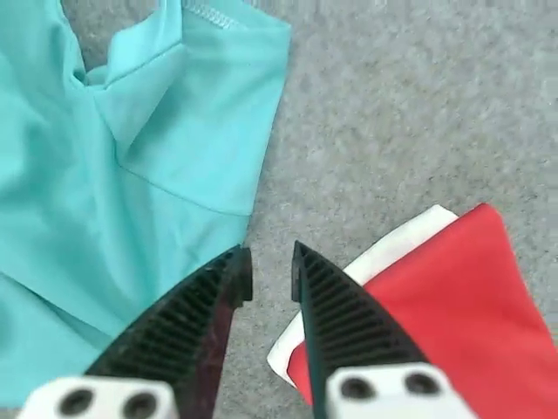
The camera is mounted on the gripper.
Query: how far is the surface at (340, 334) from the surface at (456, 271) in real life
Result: Around 158 mm.
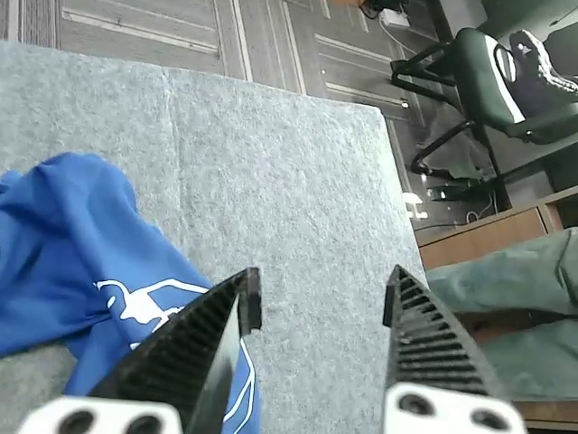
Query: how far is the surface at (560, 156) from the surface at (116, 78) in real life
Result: Around 1895 mm.
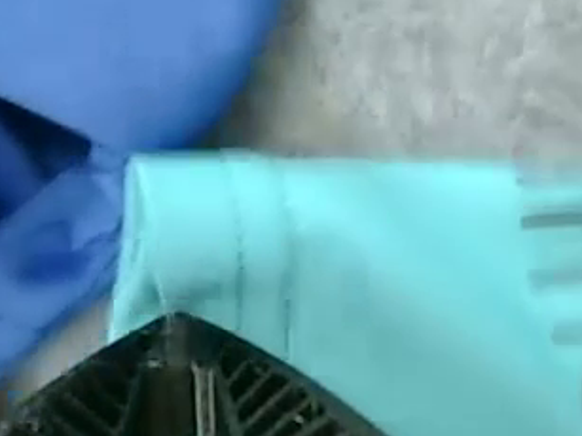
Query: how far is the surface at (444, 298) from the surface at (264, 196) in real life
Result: Around 29 mm.
